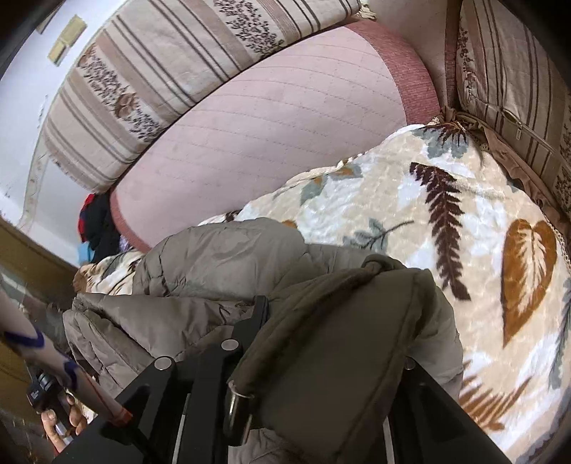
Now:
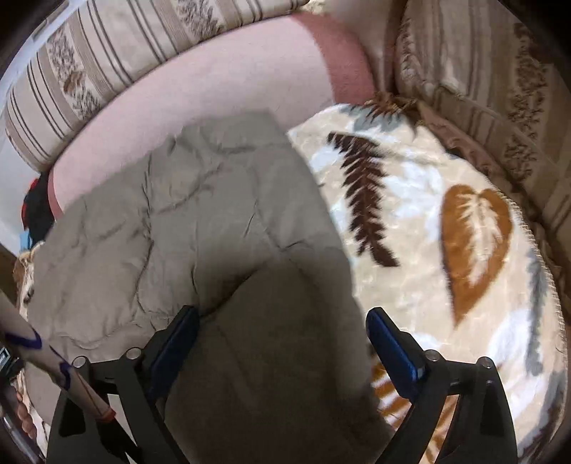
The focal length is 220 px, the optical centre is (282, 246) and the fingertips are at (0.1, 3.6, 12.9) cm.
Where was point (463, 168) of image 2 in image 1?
[522, 200]
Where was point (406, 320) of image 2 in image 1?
[471, 342]
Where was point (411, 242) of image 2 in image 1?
[480, 278]
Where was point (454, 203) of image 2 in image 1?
[513, 239]
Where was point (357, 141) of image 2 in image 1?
[436, 174]
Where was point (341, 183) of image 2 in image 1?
[427, 221]
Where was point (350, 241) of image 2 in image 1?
[437, 277]
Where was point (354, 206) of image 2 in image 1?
[439, 245]
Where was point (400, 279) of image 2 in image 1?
[470, 310]
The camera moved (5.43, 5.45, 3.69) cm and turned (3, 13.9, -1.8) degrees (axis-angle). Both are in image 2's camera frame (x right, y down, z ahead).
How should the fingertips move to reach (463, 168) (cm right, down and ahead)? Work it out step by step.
In image 1: (522, 200)
Lens distortion: too large to triangulate
Depth ~ 19.0 cm
Right of the camera ~ 22.4 cm
Down from the camera ~ -9.7 cm
From the fingertips = (right, down, depth) - fingertips = (22.4, -9.7, 19.0) - (0.1, 3.6, 12.9) = (22.3, -13.3, 6.1) cm
Between the fingers? no
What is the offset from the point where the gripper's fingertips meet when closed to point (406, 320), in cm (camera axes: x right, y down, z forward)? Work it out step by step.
In image 1: (471, 342)
Lens distortion: too large to triangulate
Depth ~ 14.4 cm
Right of the camera ~ 9.6 cm
Down from the camera ~ 5.7 cm
From the fingertips = (right, down, depth) - fingertips = (9.6, 5.7, 14.4) - (0.1, 3.6, 12.9) = (9.5, 2.1, 1.5) cm
Between the fingers? no
